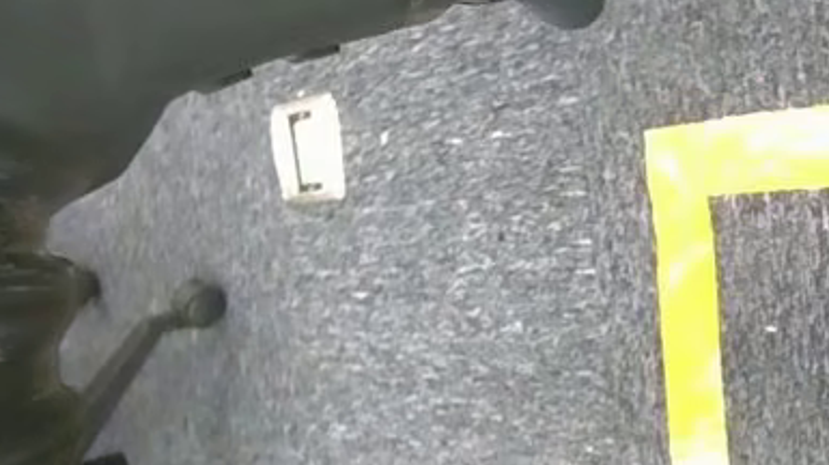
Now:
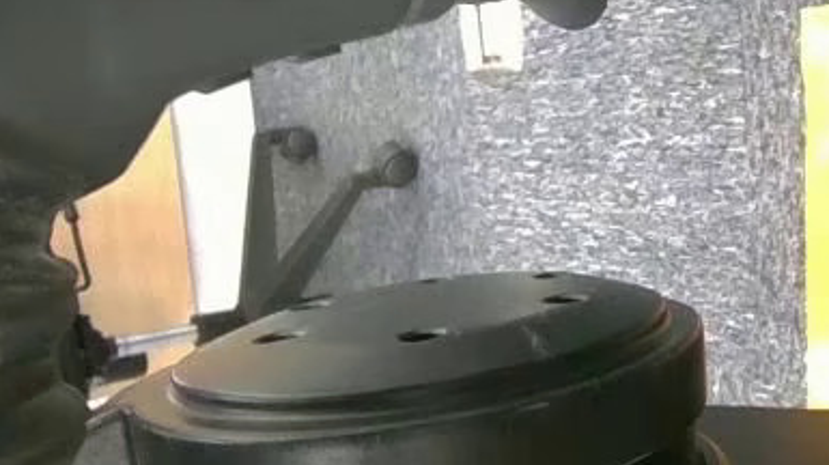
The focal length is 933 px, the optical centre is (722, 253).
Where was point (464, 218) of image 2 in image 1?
[282, 357]
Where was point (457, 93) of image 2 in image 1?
[271, 224]
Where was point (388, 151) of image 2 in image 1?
[190, 289]
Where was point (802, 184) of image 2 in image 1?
[656, 303]
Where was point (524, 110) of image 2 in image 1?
[349, 240]
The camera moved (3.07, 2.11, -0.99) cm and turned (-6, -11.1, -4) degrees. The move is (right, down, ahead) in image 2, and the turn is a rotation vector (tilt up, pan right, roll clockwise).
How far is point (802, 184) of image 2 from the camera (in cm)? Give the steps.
Match in image 1: (656, 303)
Lens distortion: small
With the camera's turn undone = (656, 303) rotated by (6, 11.1, 4) degrees = (838, 207)
Parallax in x = 838 - 802 = 36 px
Pixels from centre = 838 - 722 = 116 px
Depth = (focal length × move right - pixels from centre × move ahead) / parallax = (933 × 3.07 - 116 × (-0.99)) / 36 = (2864.31 - (-114.84)) / 36 = 2979.15 / 36 = 82.8 cm
